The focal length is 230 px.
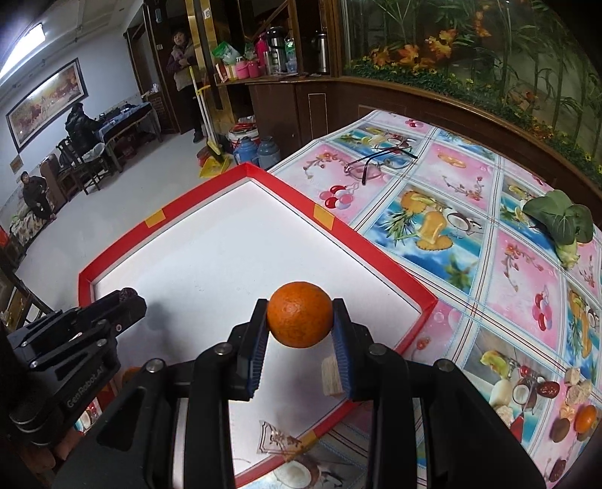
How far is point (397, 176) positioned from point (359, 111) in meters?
1.06

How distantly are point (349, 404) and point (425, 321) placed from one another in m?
0.08

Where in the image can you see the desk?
[519, 263]

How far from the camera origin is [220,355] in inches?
2.77

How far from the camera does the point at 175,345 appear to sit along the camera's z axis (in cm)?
16.1

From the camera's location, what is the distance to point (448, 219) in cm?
23.4

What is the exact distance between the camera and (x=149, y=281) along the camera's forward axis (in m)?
0.20

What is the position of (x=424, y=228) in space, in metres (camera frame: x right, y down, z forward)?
(0.140, -0.022, 0.229)

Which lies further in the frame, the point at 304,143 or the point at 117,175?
the point at 117,175

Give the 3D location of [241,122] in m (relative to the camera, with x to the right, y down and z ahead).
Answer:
(-0.464, -1.031, 1.671)

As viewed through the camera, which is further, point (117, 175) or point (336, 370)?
point (117, 175)

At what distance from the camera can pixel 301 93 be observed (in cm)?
111.1

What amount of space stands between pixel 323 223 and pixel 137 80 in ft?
16.71

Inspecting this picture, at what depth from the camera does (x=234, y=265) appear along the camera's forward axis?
210mm

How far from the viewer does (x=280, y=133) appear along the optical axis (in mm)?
1415

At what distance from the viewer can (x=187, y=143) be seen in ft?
8.41

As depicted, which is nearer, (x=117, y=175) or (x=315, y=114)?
(x=315, y=114)

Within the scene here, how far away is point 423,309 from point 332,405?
3.88 inches
